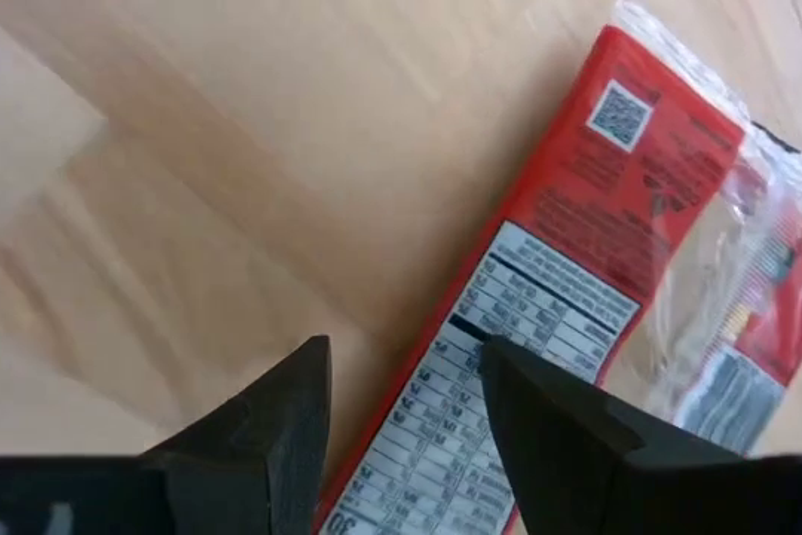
Tell me how wide the barcode at (618,119) is. Tell me briefly.
=> That'd be about 1.1 cm.
I'd like the distance from the camera to the barcode at (618,119). Tell me briefly.
=> Looks like 10.4 cm.
